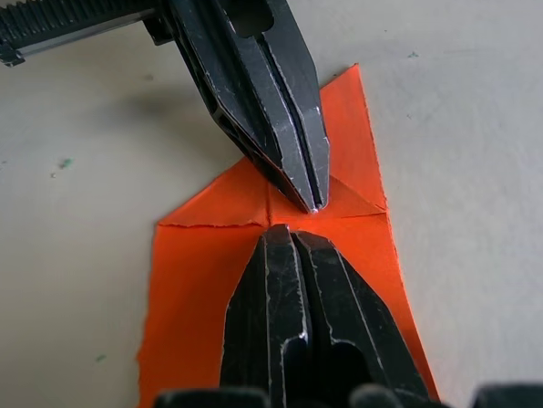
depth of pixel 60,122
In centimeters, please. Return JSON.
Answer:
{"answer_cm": 12.7}
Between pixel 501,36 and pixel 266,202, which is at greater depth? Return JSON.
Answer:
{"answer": "pixel 501,36"}
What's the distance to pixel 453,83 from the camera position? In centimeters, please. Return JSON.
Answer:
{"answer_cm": 14.5}
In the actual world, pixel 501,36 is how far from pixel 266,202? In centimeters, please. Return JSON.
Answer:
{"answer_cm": 13.5}
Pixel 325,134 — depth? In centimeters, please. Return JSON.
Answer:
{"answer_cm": 10.2}
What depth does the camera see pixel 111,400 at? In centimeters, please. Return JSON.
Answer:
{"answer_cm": 9.3}
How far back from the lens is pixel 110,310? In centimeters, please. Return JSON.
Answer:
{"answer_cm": 10.3}
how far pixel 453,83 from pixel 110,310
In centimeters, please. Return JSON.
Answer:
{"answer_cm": 15.1}
